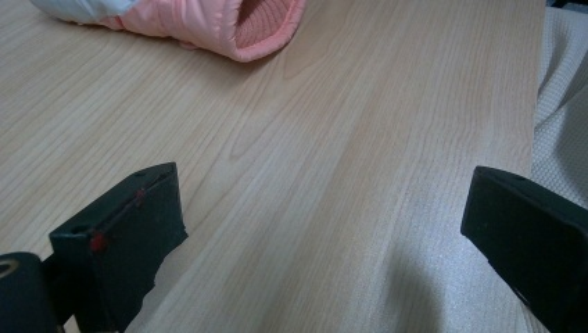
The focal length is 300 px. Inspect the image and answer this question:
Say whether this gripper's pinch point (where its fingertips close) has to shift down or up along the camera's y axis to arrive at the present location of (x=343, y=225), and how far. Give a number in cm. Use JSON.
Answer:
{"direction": "down", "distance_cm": 1.7}

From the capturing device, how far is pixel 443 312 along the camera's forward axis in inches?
4.06

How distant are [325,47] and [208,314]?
6.13 inches

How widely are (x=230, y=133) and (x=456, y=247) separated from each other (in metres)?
0.112

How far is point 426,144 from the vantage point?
14.1cm

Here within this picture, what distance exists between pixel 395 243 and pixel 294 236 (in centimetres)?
4.0

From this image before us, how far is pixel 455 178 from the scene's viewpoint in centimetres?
13.1

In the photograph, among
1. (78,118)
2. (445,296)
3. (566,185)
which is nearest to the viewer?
(445,296)

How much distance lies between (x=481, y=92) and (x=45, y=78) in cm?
25.5

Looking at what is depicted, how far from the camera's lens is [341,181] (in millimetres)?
133

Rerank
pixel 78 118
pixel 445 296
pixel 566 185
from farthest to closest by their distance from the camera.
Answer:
pixel 78 118 → pixel 566 185 → pixel 445 296

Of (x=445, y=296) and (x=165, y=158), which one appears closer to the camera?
(x=445, y=296)

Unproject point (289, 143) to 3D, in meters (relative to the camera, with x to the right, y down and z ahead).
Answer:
(-0.002, -0.011, 0.146)

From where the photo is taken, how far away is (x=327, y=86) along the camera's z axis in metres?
0.165

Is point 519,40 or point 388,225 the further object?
point 519,40

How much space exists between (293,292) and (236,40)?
0.430 feet

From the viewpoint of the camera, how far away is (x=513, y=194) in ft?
0.236

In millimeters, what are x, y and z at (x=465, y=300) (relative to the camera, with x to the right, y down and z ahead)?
(61, 47, 105)

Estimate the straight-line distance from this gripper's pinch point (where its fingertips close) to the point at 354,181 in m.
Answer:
0.026

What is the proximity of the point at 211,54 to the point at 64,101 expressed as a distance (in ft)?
0.291

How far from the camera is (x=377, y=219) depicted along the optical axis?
12.3 cm

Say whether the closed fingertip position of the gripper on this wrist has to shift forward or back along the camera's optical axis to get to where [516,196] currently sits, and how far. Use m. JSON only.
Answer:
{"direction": "back", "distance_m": 0.041}

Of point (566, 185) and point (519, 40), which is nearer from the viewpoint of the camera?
point (566, 185)

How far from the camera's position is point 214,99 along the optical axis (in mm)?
166

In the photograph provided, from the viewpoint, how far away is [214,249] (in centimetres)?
12.0

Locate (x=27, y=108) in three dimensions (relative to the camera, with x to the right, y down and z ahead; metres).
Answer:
(-0.152, -0.033, 0.171)

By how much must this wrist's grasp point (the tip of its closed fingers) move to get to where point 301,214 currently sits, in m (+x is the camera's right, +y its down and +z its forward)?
(-0.007, 0.014, 0.013)
